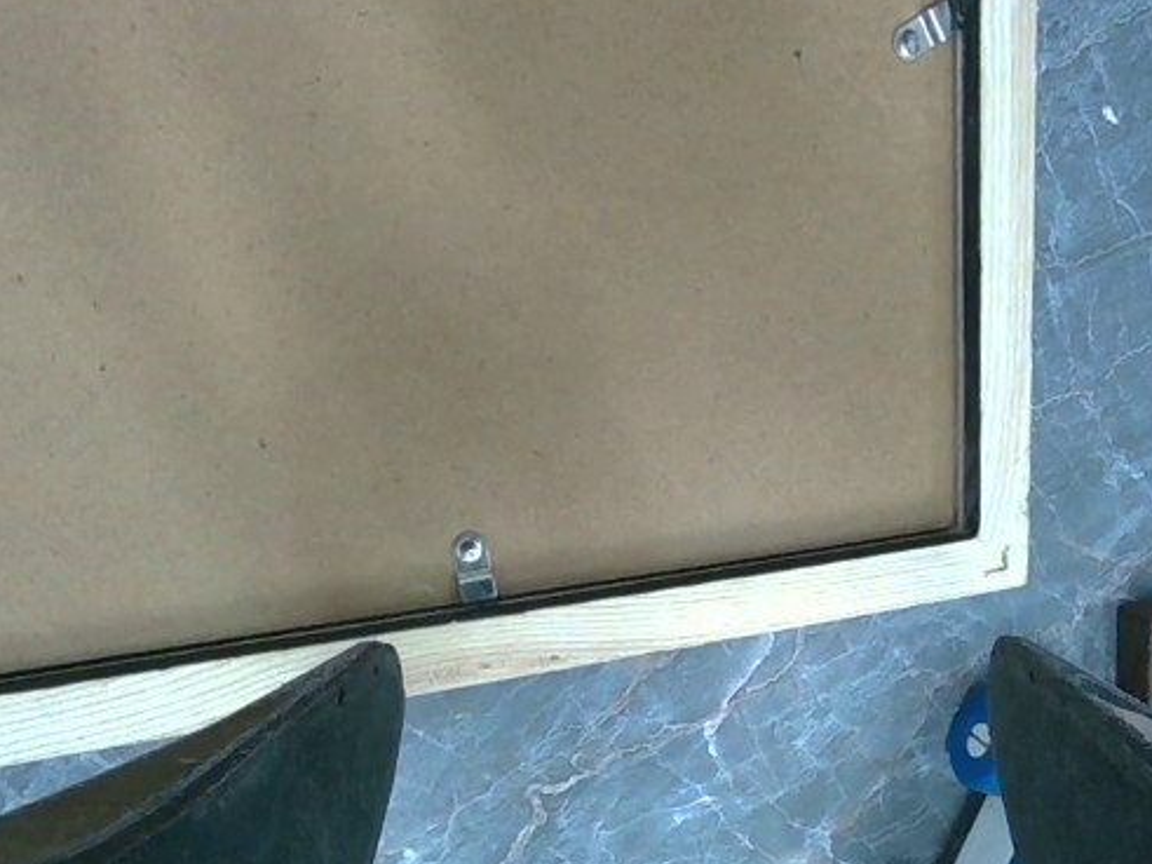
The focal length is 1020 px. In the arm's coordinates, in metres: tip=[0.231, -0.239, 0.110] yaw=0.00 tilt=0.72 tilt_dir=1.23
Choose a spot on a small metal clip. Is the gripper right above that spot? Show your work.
Small metal clip: at (470, 545)
Spot straight below the gripper: (582, 541)
Offset right in the image ≈ -0.025 m
Offset up in the image ≈ 0.001 m
Image right, in the arm's axes = (cos(yaw), sin(yaw)) = (cos(0.00), sin(0.00)) = (1.000, 0.000)
Image up, in the arm's axes = (-sin(yaw), cos(yaw)) = (0.000, 1.000)
Move = offset right · image right + offset up · image up = -0.025 · (1.000, 0.000) + 0.001 · (0.000, 1.000) = (-0.025, 0.001) m
Goal = tip + move = (0.231, -0.239) + (-0.025, 0.001) = (0.206, -0.238) m
Distance to move = √((-0.025)² + 0.001²) = 0.025 m
Lined up (within 0.02 m)? 0.025 ≥ 0.02, so no
